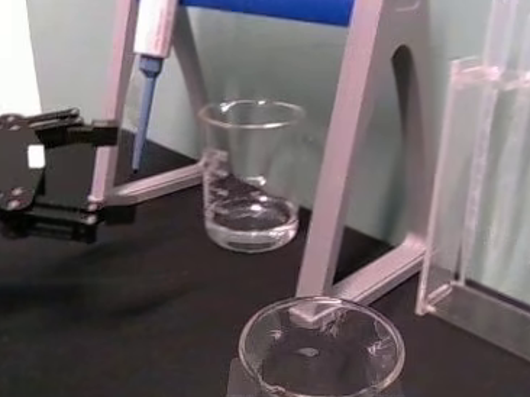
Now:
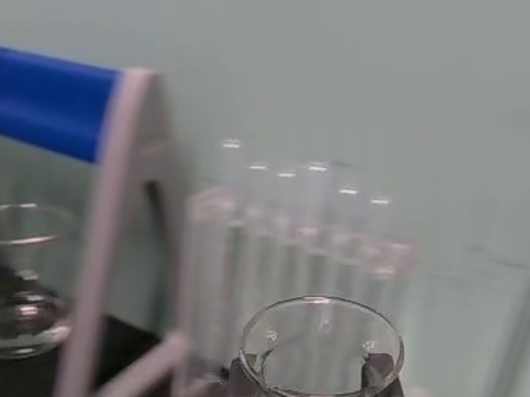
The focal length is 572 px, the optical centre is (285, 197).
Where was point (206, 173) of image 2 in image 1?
[456, 51]
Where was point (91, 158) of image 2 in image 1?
[340, 21]
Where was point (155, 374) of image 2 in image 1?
[393, 274]
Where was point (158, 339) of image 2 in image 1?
[392, 246]
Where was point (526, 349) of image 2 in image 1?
out of view
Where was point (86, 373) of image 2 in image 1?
[330, 255]
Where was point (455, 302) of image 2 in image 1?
out of view
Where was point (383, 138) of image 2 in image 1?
out of view
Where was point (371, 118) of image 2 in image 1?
out of view
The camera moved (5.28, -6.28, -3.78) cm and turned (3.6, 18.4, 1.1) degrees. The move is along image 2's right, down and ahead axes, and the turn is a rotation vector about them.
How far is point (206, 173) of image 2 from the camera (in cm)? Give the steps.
In image 1: (456, 51)
Lens distortion: small
Corrected for the turn = (456, 51) rotated by (-3.6, -18.4, -1.1) degrees = (264, 93)
Disparity in y = 93 - 173 = -80 px
Pixels from centre = 93 - 197 = -104 px
Depth = (focal length · move down - pixels from centre · move ahead) / disparity = (572 · (-6.28) - (-104) · (-3.78)) / (-80) = (-3592.16 - 393.12) / (-80) = -3985.28 / (-80) = 49.8 cm
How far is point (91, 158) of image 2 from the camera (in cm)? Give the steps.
In image 1: (340, 21)
Lens distortion: small
Corrected for the turn = (340, 21) rotated by (-3.6, -18.4, -1.1) degrees = (151, 57)
Disparity in y = 57 - 158 = -101 px
Pixels from centre = 57 - 197 = -140 px
Depth = (focal length · move down - pixels from centre · move ahead) / disparity = (572 · (-6.28) - (-140) · (-3.78)) / (-101) = (-3592.16 - 529.2) / (-101) = -4121.36 / (-101) = 40.8 cm
